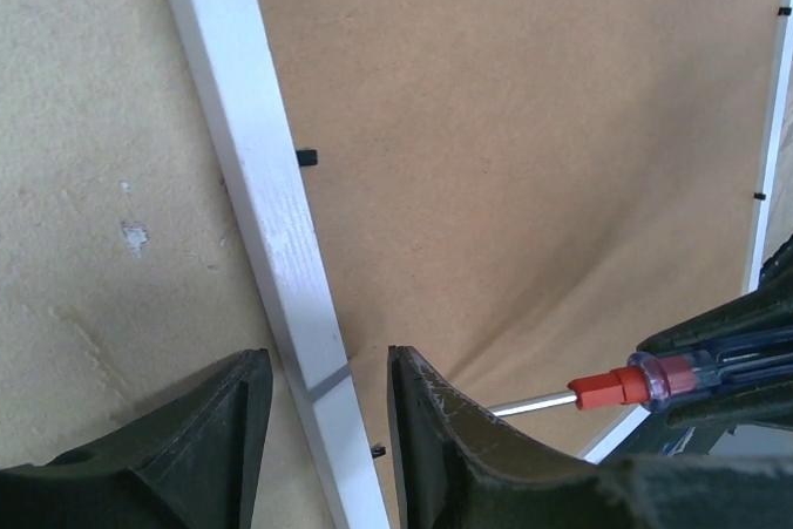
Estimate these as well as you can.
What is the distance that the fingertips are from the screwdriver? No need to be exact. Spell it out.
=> Five inches
